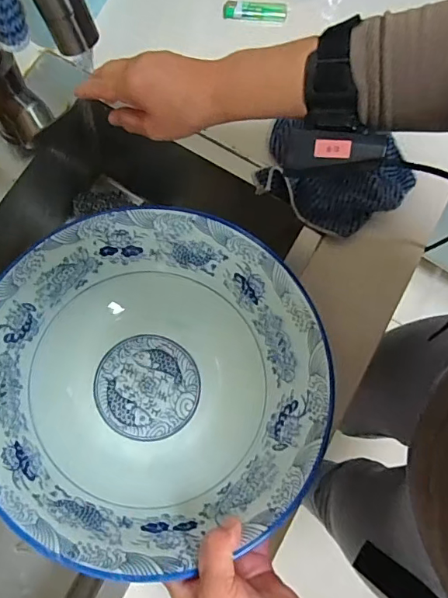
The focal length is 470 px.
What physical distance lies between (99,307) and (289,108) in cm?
25.7

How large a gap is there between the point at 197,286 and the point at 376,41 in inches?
10.16

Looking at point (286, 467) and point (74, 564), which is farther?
point (286, 467)

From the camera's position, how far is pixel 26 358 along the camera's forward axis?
423 millimetres

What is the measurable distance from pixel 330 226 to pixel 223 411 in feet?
0.784

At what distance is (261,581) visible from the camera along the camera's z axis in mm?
354

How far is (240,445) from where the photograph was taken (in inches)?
17.27

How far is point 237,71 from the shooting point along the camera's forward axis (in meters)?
0.360

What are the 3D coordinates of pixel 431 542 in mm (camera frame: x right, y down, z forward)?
(161, 194, 423)

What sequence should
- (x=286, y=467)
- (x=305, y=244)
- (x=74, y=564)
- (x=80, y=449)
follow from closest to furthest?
(x=74, y=564), (x=286, y=467), (x=80, y=449), (x=305, y=244)

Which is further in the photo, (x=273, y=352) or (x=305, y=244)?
(x=305, y=244)

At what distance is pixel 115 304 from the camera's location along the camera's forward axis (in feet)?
1.552

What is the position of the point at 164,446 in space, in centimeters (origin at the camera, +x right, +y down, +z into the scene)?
(-5.8, 13.5, 44.3)

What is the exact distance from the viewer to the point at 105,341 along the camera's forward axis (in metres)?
0.468

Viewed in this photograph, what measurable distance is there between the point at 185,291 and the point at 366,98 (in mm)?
241

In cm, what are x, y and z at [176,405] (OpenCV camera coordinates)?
(-4.9, 10.0, 45.6)

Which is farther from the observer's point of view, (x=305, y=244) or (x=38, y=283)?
(x=305, y=244)

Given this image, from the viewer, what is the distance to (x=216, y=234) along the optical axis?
17.86 inches

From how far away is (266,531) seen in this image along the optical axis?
347 mm

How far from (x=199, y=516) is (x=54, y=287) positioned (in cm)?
24.0

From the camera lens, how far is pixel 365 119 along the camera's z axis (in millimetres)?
344

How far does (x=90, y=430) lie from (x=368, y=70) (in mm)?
368

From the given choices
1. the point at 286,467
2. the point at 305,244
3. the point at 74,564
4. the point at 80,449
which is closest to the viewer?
the point at 74,564
